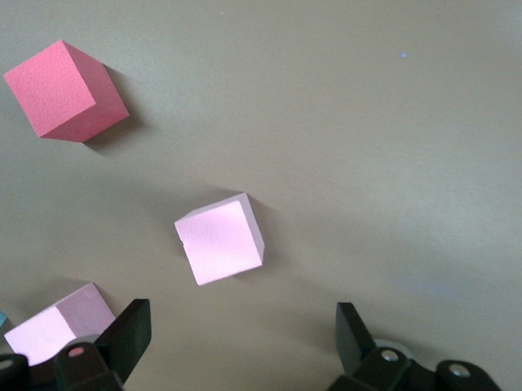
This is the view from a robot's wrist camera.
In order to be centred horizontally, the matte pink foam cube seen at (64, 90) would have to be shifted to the right.
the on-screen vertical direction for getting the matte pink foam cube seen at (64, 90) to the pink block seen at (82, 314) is down
